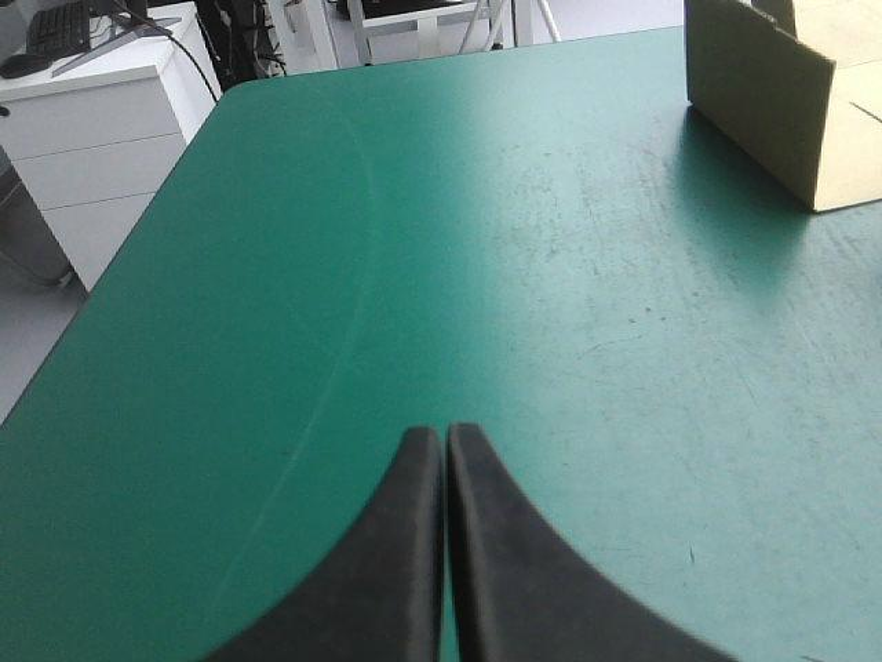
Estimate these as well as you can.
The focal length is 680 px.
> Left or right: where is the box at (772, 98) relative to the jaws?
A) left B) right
B
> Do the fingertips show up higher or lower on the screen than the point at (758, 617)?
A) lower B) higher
B
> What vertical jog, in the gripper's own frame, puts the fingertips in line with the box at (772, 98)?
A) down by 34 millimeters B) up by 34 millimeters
B
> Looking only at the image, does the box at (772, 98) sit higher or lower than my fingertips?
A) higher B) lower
A
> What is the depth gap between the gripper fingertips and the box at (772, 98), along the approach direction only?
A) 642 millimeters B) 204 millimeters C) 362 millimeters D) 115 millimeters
C
